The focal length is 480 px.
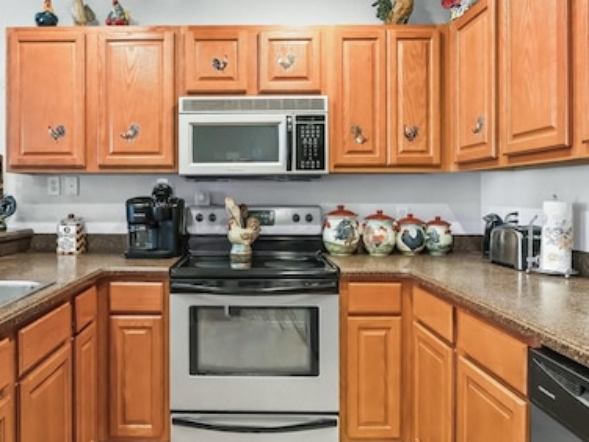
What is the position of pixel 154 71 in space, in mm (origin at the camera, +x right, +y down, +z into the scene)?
(-735, -782, 2401)

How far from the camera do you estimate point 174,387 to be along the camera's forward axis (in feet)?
6.90

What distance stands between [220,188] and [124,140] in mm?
617

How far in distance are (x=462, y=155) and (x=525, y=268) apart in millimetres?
613

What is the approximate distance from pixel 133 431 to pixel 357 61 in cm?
209

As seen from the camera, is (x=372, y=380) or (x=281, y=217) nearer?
(x=372, y=380)

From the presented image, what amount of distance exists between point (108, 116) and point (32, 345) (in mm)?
1359

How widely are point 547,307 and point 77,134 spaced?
2.17 meters

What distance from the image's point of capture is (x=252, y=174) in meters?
2.43

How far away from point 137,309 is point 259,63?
1.37 meters

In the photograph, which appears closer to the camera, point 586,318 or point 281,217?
point 586,318

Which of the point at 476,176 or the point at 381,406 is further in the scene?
the point at 476,176

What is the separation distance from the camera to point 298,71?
2.48 meters

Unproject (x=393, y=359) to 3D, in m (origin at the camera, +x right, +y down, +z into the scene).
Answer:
(0.42, 0.60, 2.21)

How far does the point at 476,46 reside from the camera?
2260 millimetres

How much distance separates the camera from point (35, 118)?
92.5 inches

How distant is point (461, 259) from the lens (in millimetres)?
2582

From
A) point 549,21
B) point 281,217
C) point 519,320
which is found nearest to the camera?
point 519,320

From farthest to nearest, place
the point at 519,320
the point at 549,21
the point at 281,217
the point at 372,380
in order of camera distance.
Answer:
the point at 281,217
the point at 372,380
the point at 549,21
the point at 519,320

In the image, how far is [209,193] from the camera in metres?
2.75

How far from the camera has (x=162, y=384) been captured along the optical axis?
6.99 ft

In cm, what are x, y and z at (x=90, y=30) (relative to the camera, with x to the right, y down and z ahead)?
(-107, -99, 235)

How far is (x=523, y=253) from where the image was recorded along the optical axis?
2145mm
